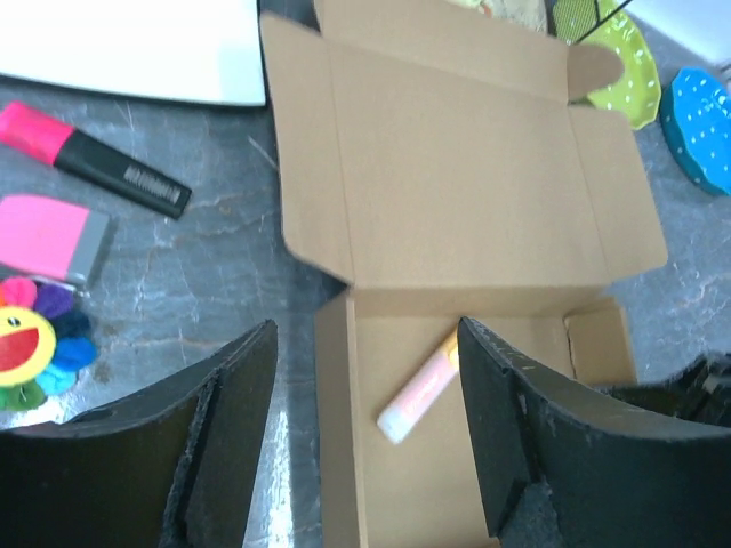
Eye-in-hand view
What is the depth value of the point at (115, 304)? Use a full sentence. The point at (115, 304) has a depth from the camera of 0.264 m.
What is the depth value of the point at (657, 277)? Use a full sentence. The point at (657, 277) has a depth from the camera of 0.520 m.
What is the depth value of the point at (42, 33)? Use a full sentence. The point at (42, 33) has a depth from the camera of 0.264 m.
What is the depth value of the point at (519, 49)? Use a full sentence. The point at (519, 49) has a depth from the camera of 0.387 m.
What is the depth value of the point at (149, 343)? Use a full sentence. The point at (149, 343) has a depth from the camera of 0.267 m.
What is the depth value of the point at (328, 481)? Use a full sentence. The point at (328, 481) has a depth from the camera of 0.277 m.
